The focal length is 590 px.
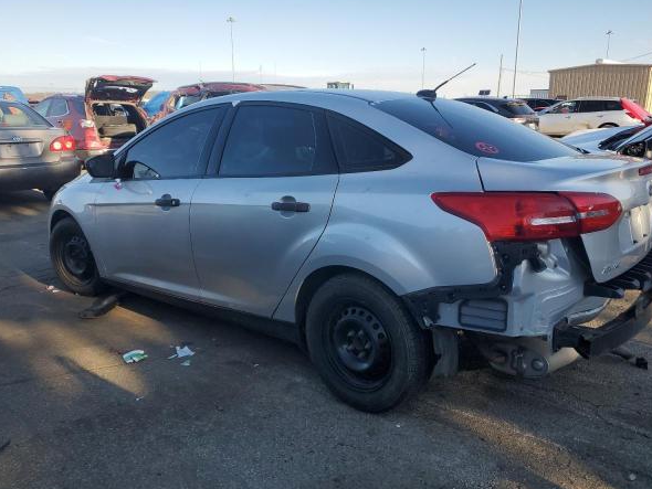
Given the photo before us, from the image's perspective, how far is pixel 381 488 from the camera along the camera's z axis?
98.3 inches

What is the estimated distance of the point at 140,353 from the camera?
3892 millimetres

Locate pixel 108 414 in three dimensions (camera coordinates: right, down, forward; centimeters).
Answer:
(-116, 91, 314)

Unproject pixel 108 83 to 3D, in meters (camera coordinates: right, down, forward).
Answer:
(-4.66, -3.46, 12.63)

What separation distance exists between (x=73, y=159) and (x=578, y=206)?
8.23 metres

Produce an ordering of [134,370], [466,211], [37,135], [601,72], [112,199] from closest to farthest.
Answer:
[466,211], [134,370], [112,199], [37,135], [601,72]

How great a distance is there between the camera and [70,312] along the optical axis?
15.5 feet

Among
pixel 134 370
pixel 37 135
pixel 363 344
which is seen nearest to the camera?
pixel 363 344

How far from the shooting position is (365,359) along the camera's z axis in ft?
9.98

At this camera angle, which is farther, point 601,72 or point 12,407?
point 601,72

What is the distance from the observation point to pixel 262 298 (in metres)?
3.44

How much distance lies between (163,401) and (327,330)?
1.02 m

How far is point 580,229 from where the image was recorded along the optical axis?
2493 millimetres

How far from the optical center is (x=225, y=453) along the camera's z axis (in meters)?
2.78

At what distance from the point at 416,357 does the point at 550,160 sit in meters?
1.21

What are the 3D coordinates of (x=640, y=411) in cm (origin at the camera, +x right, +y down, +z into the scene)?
(166, 88, 306)

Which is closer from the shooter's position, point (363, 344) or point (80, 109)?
point (363, 344)

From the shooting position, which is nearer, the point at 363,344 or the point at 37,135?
the point at 363,344

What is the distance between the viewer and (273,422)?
305 centimetres

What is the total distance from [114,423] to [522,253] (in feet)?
7.23

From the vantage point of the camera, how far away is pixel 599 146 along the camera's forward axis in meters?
6.57

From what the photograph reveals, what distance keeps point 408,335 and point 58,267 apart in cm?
361

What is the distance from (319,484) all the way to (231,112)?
2.31m
